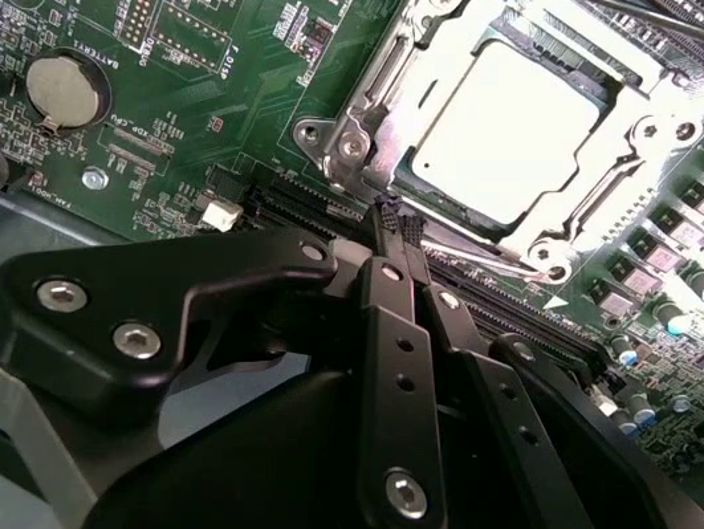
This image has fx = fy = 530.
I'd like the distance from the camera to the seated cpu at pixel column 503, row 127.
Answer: 5.7 inches
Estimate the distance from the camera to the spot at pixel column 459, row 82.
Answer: 5.5 inches
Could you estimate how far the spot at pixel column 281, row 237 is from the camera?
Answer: 4.5 inches
